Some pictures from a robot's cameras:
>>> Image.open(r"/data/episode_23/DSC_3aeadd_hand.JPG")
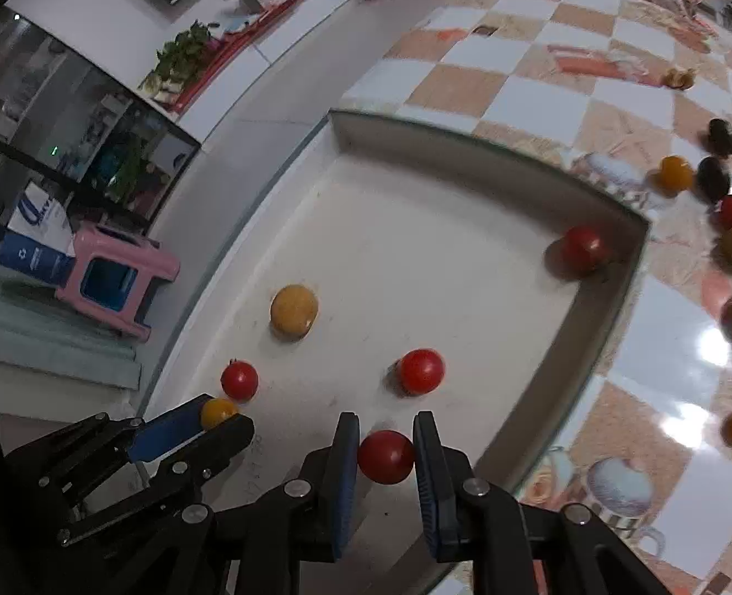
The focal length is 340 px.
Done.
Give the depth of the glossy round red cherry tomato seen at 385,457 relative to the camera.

10.8 cm

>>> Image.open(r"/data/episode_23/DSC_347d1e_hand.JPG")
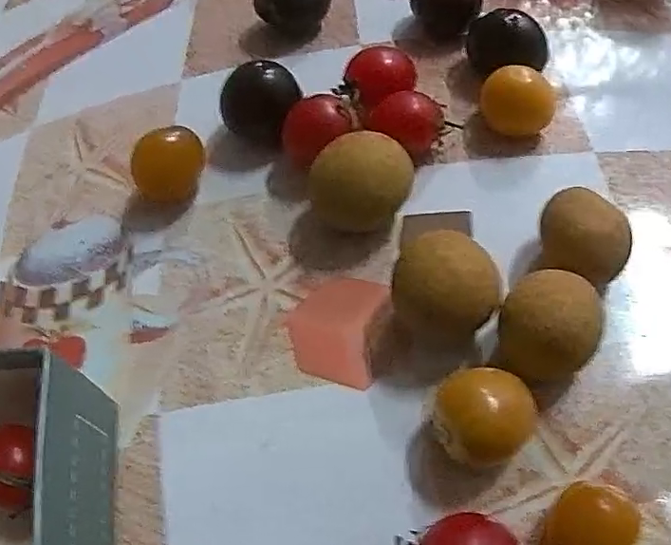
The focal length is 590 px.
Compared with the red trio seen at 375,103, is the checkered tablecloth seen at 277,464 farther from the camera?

no

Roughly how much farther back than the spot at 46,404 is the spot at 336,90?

6.5 cm

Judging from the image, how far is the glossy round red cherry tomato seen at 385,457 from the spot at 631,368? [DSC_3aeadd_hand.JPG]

12.5 cm

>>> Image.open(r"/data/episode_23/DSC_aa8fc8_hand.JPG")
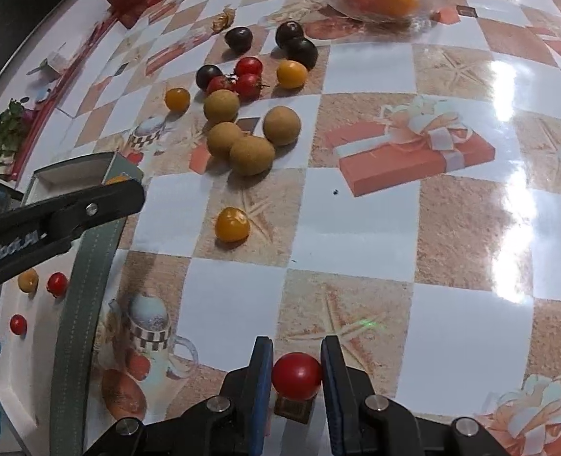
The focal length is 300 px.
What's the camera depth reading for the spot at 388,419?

6.0 cm

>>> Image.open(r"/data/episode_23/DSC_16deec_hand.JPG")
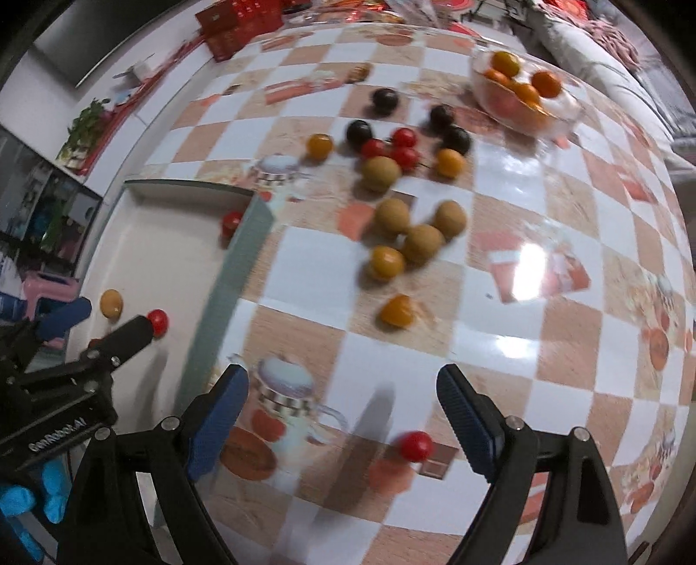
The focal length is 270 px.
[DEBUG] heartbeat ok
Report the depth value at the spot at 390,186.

17.9 cm

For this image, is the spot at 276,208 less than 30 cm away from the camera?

yes

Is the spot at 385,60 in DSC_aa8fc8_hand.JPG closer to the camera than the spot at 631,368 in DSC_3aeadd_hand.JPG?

no

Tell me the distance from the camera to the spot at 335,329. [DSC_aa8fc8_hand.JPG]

14.2 cm

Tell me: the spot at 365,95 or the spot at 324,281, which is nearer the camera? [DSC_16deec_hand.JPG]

the spot at 324,281

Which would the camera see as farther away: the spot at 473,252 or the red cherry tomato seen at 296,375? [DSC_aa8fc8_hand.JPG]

the spot at 473,252

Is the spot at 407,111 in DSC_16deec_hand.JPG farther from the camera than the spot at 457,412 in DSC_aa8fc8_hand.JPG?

yes

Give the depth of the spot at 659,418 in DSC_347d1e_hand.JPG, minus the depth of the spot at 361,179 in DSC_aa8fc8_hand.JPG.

-4.2 cm

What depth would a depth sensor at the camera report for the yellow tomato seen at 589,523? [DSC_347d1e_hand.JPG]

10.2 cm

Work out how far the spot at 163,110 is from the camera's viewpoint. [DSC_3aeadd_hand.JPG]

120.5 cm

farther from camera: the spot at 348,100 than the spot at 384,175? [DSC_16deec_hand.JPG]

yes

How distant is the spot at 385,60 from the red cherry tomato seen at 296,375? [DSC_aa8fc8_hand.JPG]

21.8 cm

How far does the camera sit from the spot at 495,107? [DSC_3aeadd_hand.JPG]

20.6 cm

